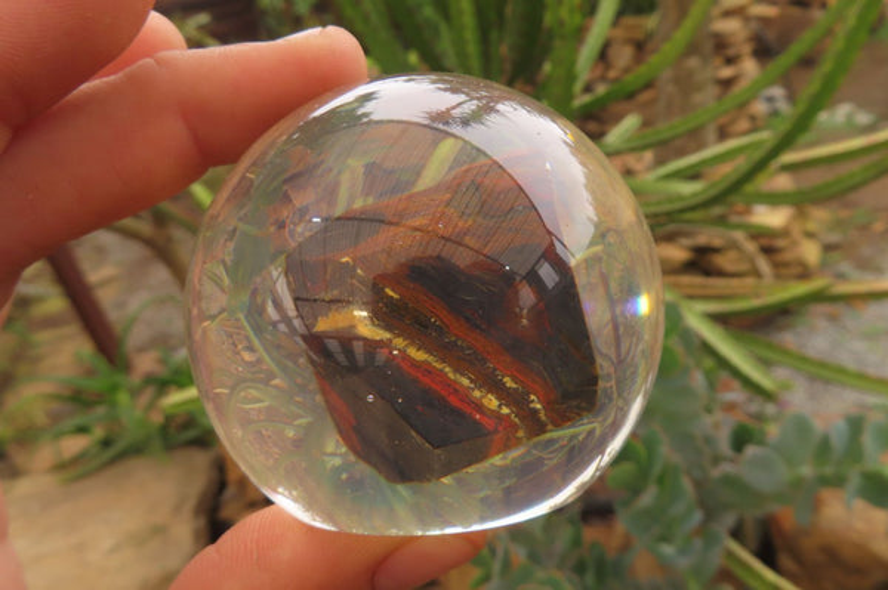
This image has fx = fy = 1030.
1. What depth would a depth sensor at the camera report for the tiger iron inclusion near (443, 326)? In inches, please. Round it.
About 5 inches.
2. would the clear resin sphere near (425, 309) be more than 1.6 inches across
Yes.
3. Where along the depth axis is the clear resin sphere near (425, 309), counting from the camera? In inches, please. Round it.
About 5 inches.
